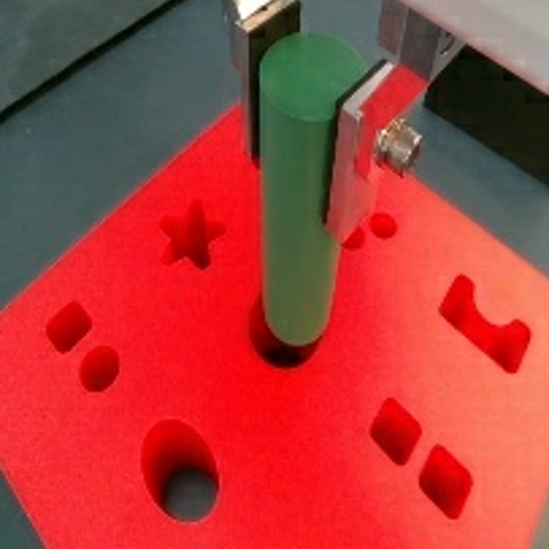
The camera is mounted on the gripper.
### What is the distance between the spot at pixel (x=526, y=315) and the spot at pixel (x=534, y=480), measured point to point?
(A) 0.064 meters
(B) 0.038 meters
A

### Is distance camera to the spot at pixel (x=128, y=531) smaller than 0.07 meters?
(A) Yes
(B) No
B

### Which is the far one, the spot at pixel (x=263, y=1) or the spot at pixel (x=455, y=398)?
(A) the spot at pixel (x=263, y=1)
(B) the spot at pixel (x=455, y=398)
B

### Depth to the spot at pixel (x=420, y=444), please.
(A) 0.182 meters
(B) 0.270 meters
A

### Tell me how far into the scene the spot at pixel (x=534, y=480) sits, measured from the camera.
(A) 0.177 meters
(B) 0.267 meters
A

### What's the range from the camera to the spot at pixel (x=526, y=315)?
(A) 0.213 meters
(B) 0.395 meters
(C) 0.732 meters
(D) 0.115 meters
A

### The spot at pixel (x=236, y=420) — depth?
(A) 0.185 meters
(B) 0.357 meters
A

